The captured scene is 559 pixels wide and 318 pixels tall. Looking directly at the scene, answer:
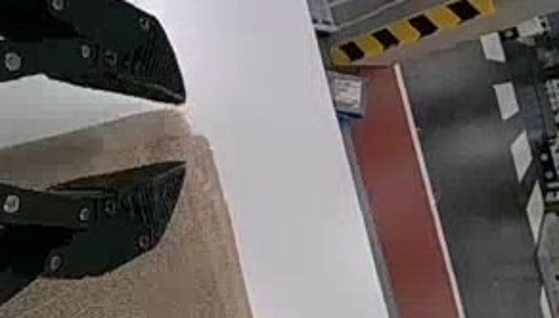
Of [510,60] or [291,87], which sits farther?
[510,60]

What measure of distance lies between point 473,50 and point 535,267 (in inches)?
119.15

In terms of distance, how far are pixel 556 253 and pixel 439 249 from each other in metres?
5.012

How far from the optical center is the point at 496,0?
1.600 m

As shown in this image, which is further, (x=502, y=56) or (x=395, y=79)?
(x=502, y=56)

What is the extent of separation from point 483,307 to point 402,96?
1948mm

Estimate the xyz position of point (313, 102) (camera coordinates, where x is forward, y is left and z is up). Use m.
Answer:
(0.407, -0.034, 0.056)

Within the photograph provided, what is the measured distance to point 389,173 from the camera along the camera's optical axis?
2.495 metres

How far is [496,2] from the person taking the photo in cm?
160.2

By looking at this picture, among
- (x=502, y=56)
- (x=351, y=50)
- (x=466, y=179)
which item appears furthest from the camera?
(x=502, y=56)

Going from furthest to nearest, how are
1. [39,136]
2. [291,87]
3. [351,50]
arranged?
1. [351,50]
2. [291,87]
3. [39,136]

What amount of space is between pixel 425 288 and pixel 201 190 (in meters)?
2.647

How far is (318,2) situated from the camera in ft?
6.385

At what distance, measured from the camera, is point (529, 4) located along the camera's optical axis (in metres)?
1.744

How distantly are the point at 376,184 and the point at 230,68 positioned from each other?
2.110 m

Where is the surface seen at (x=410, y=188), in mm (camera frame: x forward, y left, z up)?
(2707, -877, -198)

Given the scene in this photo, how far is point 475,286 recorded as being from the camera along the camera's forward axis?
333.2 cm

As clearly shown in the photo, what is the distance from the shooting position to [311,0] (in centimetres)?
190.9

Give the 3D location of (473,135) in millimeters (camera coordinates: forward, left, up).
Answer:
(4229, -2079, 253)

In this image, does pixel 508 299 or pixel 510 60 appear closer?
pixel 508 299

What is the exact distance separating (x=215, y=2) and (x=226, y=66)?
2.07 inches

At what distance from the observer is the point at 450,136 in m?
3.574

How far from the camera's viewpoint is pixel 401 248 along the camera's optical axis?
244.8 centimetres
